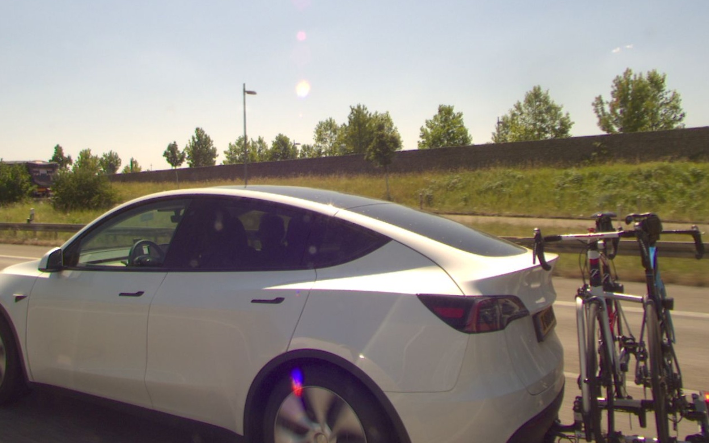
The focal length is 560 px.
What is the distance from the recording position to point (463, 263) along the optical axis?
265 cm

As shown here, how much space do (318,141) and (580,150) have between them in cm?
4628

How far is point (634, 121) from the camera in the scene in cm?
3625

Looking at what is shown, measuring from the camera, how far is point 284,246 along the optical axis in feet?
10.7

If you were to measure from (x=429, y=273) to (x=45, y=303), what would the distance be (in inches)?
104

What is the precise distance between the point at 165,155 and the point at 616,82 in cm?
3575

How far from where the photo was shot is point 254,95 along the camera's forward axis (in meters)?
27.5

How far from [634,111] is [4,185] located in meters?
38.1

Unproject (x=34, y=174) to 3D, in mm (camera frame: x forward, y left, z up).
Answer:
(39592, 24089, 3389)

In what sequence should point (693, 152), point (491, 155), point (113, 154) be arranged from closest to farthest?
point (693, 152)
point (491, 155)
point (113, 154)

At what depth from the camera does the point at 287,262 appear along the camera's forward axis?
11.0 feet

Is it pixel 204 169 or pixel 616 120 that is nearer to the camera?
pixel 616 120

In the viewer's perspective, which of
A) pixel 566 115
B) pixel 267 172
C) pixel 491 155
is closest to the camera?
pixel 491 155

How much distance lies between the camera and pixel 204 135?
6161 centimetres

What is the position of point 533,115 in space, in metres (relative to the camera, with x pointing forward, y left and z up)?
(61.41, -18.80, 10.94)

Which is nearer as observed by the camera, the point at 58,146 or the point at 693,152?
the point at 693,152

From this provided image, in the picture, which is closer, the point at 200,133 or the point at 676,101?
the point at 676,101

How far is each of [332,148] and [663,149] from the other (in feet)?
133

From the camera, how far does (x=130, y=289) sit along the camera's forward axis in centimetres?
339

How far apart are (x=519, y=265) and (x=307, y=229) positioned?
1.16 meters

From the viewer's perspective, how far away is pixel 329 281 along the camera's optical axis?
391 cm

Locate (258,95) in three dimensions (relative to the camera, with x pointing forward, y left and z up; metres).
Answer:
(27.99, 4.94, 6.20)

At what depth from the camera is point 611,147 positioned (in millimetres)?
34823
